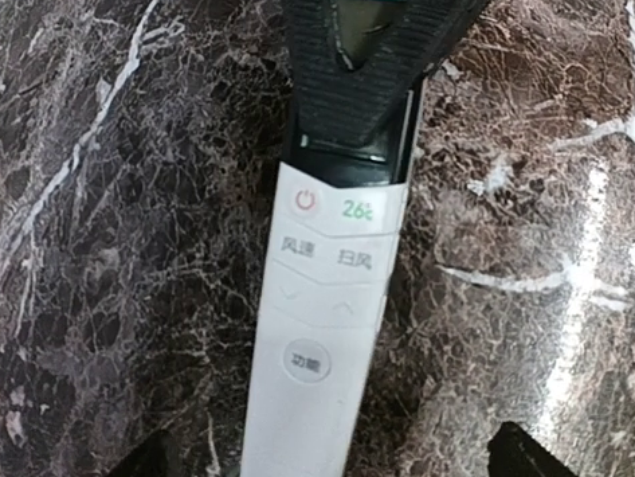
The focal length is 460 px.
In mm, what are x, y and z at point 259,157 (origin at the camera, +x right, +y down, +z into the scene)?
(-21, -29, 167)

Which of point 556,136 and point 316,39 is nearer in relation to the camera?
point 316,39

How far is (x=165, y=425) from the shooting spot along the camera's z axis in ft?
0.509

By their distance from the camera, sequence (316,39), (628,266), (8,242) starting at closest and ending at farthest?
1. (316,39)
2. (628,266)
3. (8,242)

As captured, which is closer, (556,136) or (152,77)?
(556,136)

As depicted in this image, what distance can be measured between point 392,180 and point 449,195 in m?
0.065

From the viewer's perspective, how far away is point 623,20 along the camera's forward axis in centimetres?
15.4

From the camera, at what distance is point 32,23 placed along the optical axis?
200mm

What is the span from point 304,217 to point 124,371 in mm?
107

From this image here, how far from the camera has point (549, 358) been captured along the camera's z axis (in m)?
0.140

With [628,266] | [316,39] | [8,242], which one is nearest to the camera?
[316,39]

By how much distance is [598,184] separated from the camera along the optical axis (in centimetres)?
14.7

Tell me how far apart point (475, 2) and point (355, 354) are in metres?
0.082

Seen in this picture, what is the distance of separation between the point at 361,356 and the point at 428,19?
7.5cm

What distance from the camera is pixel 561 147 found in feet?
0.495

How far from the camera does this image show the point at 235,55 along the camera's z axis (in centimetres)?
17.6

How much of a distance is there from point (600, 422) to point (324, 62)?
0.487 feet

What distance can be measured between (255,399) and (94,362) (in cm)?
8.6

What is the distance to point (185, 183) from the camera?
6.66 inches

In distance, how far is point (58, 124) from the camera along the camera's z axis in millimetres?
184

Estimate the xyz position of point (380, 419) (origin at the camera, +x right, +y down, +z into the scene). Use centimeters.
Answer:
(2.1, 6.1, 14.6)

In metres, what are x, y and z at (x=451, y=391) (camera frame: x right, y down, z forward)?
(0.044, 0.051, 0.144)

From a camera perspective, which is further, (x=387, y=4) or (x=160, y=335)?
(x=160, y=335)
